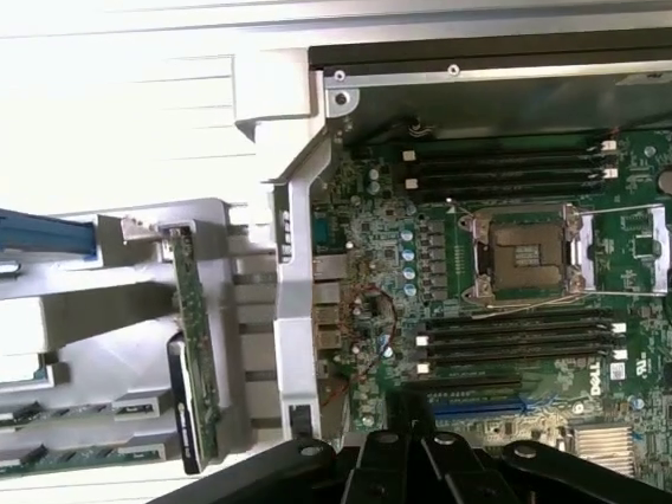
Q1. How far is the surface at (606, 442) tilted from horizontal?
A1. about 6 deg

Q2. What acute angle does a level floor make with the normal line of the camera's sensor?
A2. about 86 deg

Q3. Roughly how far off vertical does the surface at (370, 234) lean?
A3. about 90 deg

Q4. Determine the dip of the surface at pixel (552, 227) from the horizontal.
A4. about 4 deg

